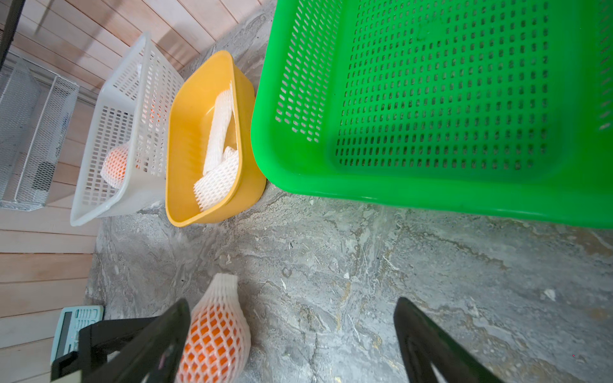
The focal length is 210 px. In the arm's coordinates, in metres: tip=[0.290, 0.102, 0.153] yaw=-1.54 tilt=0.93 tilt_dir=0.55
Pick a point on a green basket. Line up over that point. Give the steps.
Green basket: at (441, 104)
Going straight down, the gripper lands at: (375, 284)
Gap right in the picture ≈ 0.080 m
Gap up in the picture ≈ 0.154 m
Picture right, in the arm's axes = (cos(yaw), sin(yaw)) = (cos(-1.54), sin(-1.54)) = (0.031, -1.000)
Picture up, in the arm's axes = (-sin(yaw), cos(yaw)) = (1.000, 0.031)
Move = gap right × picture right + gap up × picture up = 0.080 × (0.031, -1.000) + 0.154 × (1.000, 0.031) = (0.156, -0.075) m
New position = tip + move = (0.290, 0.102) + (0.156, -0.075) = (0.446, 0.027) m
Length of the move = √(0.156² + (-0.075)²) = 0.173 m
Lined up already (within 0.02 m)? 0.173 ≥ 0.02, so no
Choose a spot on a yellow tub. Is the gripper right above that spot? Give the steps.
Yellow tub: at (218, 73)
Going straight down, the gripper lands at: (375, 284)
Gap right in the picture ≈ -0.213 m
Gap up in the picture ≈ 0.303 m
Picture right, in the arm's axes = (cos(yaw), sin(yaw)) = (cos(-1.54), sin(-1.54)) = (0.031, -1.000)
Picture up, in the arm's axes = (-sin(yaw), cos(yaw)) = (1.000, 0.031)
Move = gap right × picture right + gap up × picture up = -0.213 × (0.031, -1.000) + 0.303 × (1.000, 0.031) = (0.296, 0.222) m
New position = tip + move = (0.290, 0.102) + (0.296, 0.222) = (0.586, 0.324) m
Length of the move = √(0.296² + 0.222²) = 0.370 m
Lined up (within 0.02 m)? 0.370 ≥ 0.02, so no
